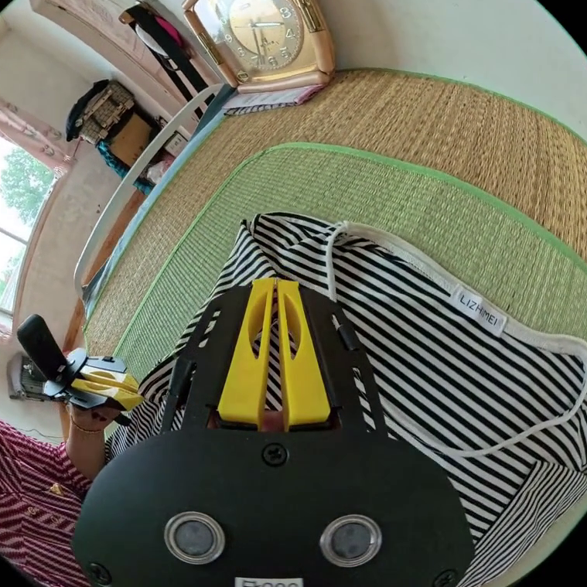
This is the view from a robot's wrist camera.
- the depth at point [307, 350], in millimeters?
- Approximately 81 millimeters.
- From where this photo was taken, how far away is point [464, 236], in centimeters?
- The camera is 16.8 centimeters from point [464, 236].
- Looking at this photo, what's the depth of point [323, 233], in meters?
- Close to 0.222 meters.
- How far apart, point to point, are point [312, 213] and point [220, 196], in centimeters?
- roughly 19.6 centimeters
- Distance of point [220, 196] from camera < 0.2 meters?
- no
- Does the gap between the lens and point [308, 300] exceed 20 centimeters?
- no
